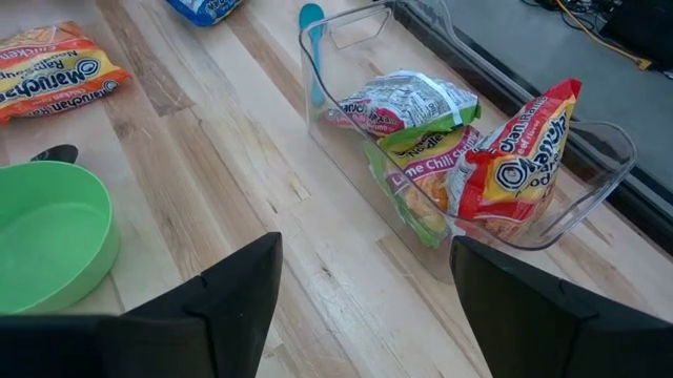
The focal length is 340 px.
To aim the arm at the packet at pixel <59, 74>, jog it 28.6cm to the left and 4.7cm up.
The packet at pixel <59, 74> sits 33.7cm from the camera.
